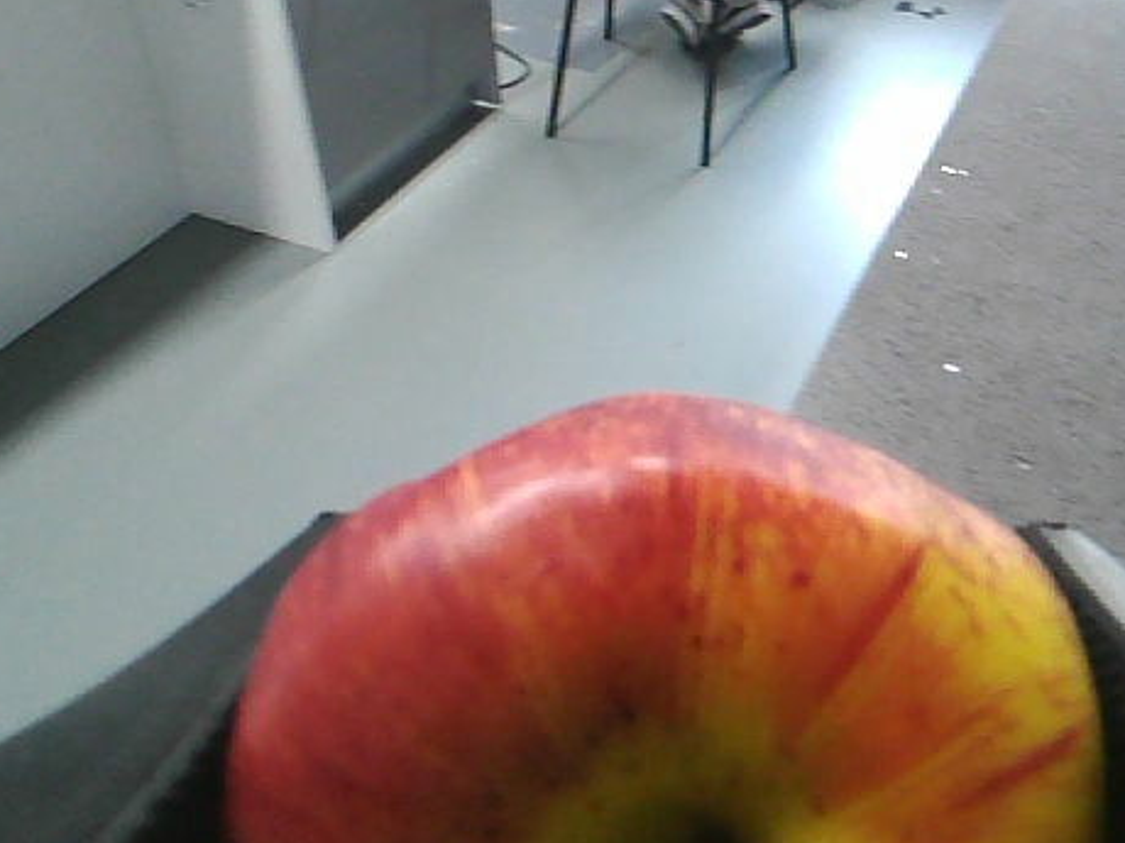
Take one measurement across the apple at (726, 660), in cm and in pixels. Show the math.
True span: about 6.2 cm
Edge pixels: (255, 660), (1087, 660)
Apparent span = 1087 - 255 = 832 px
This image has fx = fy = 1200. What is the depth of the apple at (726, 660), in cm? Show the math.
Depth = focal length * true span / apparent span = 1200 * 6.2 / 832 = 8.9 cm
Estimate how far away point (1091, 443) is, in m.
0.659
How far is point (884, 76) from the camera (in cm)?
287.1
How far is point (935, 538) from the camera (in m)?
0.091
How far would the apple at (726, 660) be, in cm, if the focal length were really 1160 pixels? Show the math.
Depth = focal length * true span / apparent span = 1160 * 6.2 / 832 = 8.6 cm
